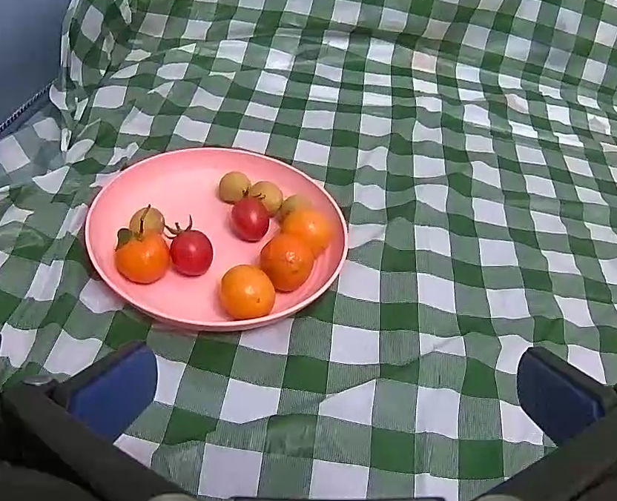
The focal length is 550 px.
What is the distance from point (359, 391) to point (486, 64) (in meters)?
0.548

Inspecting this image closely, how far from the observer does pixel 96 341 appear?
33.8cm

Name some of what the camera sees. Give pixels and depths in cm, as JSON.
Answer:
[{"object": "checked cloth", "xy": [567, 56], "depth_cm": 68.3}, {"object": "pink plate", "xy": [189, 182], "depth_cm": 47.4}]

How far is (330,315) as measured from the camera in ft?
1.291

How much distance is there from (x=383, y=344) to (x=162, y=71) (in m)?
0.416

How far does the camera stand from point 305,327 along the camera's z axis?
0.384 meters

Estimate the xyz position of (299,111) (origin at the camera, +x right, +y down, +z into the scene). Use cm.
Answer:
(-1.1, -15.1, 59.4)

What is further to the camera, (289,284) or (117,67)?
(117,67)

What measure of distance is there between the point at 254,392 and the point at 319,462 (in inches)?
2.53

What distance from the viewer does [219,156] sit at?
485 millimetres

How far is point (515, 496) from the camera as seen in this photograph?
60 millimetres

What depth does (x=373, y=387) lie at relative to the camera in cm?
33.6

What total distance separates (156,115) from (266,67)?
16.8cm

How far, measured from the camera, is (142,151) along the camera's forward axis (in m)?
0.507

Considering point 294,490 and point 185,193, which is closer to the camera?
point 294,490

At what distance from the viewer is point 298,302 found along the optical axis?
1.255 feet

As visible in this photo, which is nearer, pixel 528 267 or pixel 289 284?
pixel 289 284

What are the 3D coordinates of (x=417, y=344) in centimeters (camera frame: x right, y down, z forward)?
(7.5, 6.6, 37.8)
